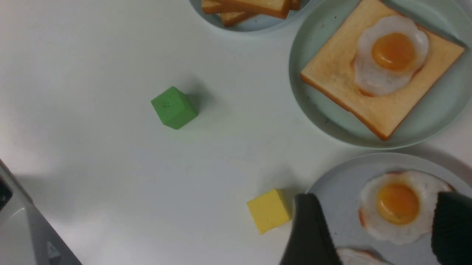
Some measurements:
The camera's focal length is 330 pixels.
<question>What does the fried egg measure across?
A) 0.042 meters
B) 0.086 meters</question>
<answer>B</answer>
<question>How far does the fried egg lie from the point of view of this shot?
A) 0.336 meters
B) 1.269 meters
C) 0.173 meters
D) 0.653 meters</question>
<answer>A</answer>
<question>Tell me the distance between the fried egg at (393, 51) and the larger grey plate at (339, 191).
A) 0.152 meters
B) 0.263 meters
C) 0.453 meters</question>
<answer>A</answer>
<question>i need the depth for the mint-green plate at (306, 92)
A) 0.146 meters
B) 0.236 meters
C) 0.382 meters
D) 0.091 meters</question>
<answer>C</answer>
